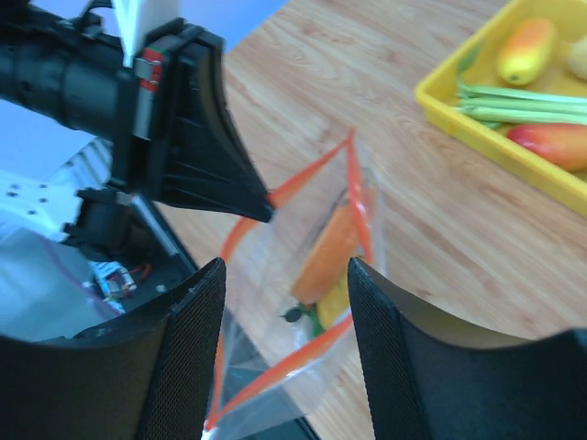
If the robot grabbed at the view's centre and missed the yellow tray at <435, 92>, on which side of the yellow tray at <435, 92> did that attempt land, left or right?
Left
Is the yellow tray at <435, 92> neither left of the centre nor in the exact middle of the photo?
Yes
